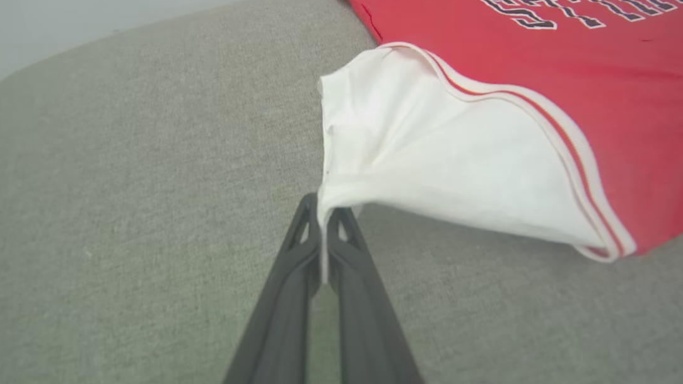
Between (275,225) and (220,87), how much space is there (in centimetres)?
12.3

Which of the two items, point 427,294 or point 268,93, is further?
point 268,93

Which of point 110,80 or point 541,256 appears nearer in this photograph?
point 541,256

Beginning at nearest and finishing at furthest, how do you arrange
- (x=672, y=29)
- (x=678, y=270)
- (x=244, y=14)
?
(x=678, y=270), (x=672, y=29), (x=244, y=14)

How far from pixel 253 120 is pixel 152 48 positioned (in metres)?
0.16

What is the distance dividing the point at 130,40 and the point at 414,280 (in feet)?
1.07

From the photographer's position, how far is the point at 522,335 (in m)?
0.12

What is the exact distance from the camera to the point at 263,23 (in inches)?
10.28

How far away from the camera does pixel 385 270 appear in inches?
5.49

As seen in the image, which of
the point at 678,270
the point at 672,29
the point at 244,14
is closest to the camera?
the point at 678,270

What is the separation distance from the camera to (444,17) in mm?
228

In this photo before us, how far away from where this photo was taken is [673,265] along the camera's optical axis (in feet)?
0.43

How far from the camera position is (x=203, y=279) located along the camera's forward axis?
0.14 metres

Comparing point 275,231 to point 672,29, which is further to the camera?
point 672,29

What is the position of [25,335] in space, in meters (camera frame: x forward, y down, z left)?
(0.140, 0.069, 0.152)

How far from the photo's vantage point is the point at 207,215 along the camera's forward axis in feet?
0.53

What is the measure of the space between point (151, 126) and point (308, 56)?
0.12 m

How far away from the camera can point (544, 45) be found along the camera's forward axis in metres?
0.20

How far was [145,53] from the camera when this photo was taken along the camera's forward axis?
257 mm

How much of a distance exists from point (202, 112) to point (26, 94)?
0.19 m

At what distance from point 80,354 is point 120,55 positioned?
0.810 ft

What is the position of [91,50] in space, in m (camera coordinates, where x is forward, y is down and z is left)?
(0.279, -0.136, 0.240)

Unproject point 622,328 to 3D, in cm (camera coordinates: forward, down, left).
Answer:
(12.3, 5.6, -11.4)
